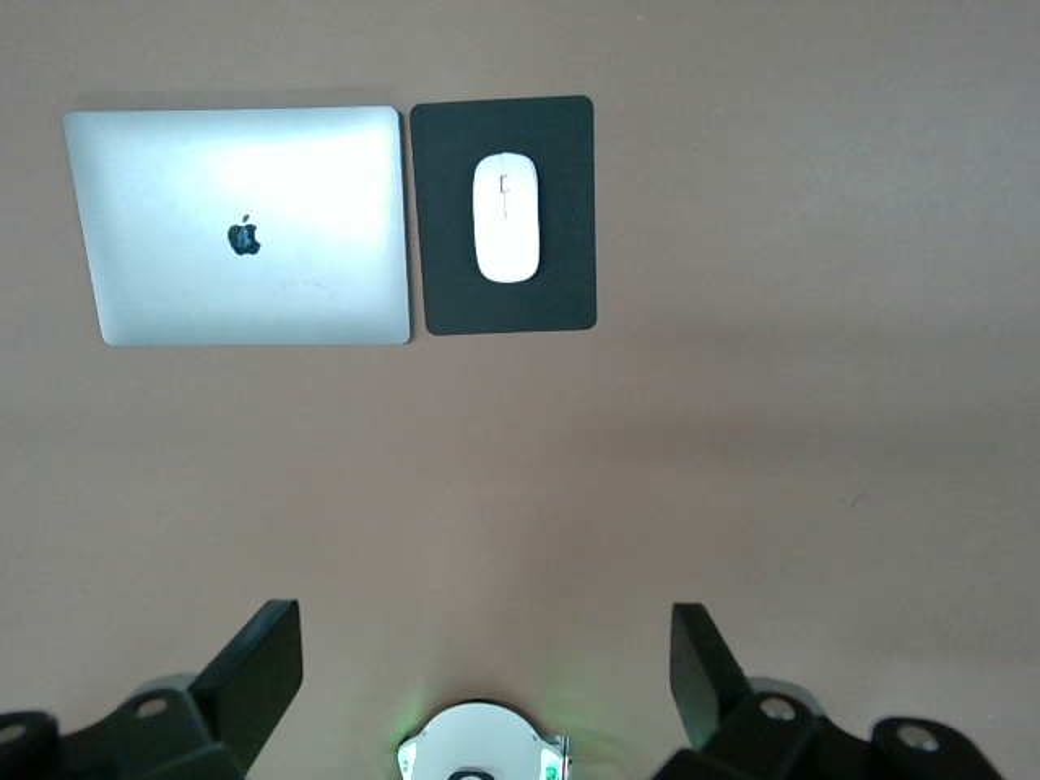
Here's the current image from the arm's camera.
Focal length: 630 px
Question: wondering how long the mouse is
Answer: 11.1 cm

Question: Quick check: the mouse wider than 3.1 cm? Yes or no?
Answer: Yes

